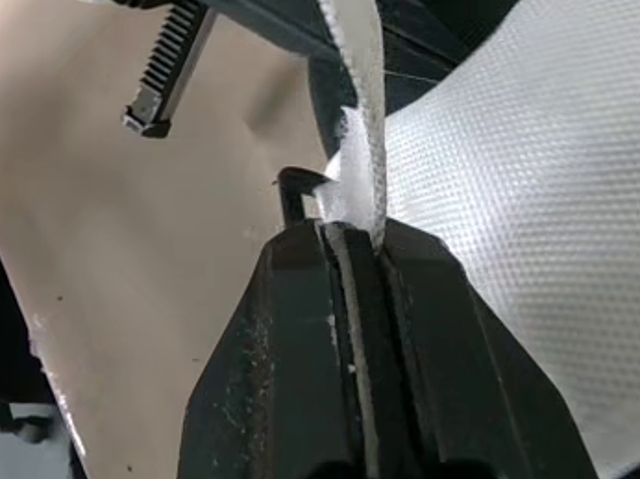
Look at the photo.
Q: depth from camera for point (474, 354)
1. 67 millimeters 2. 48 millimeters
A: 1
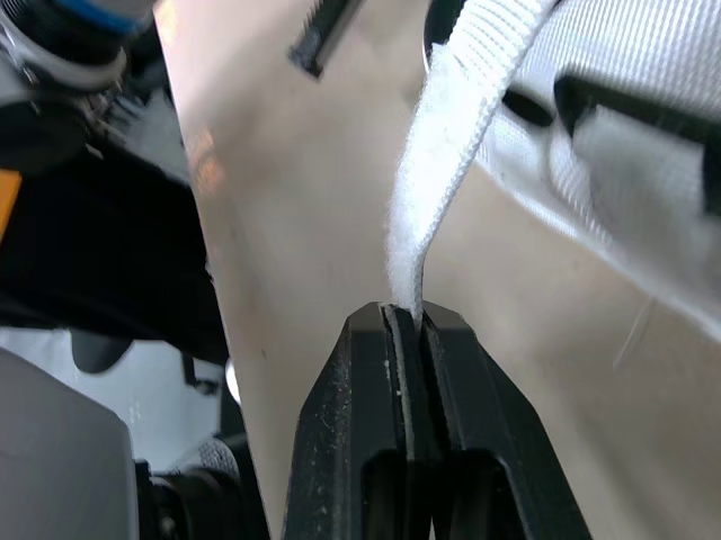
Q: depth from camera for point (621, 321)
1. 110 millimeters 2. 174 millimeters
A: 1
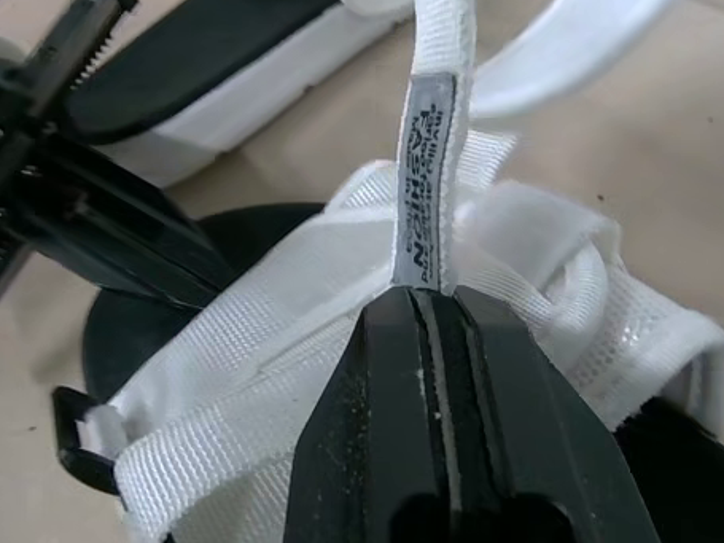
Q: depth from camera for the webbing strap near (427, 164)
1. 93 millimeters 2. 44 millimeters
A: 1
